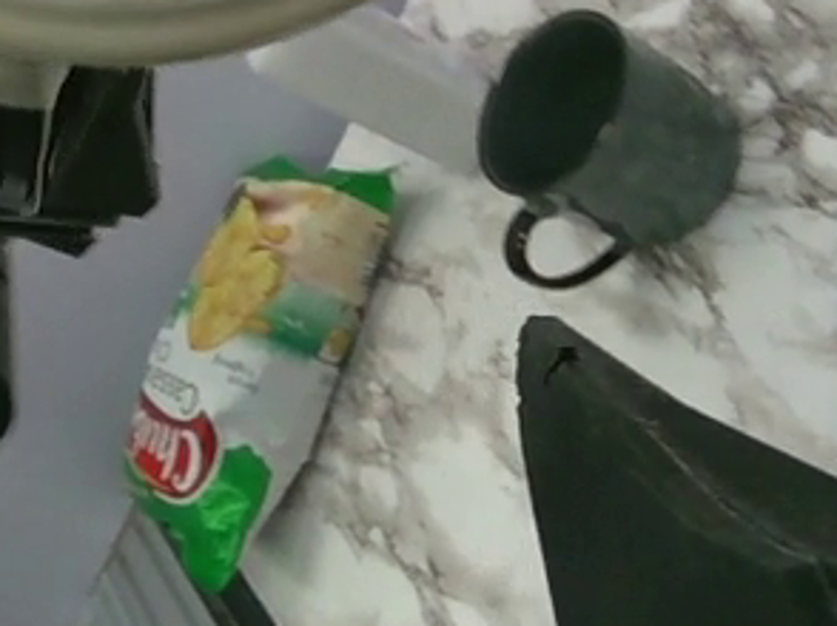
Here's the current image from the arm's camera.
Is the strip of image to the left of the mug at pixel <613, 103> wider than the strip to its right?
yes
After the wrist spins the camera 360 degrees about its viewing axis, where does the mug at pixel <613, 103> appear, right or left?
right
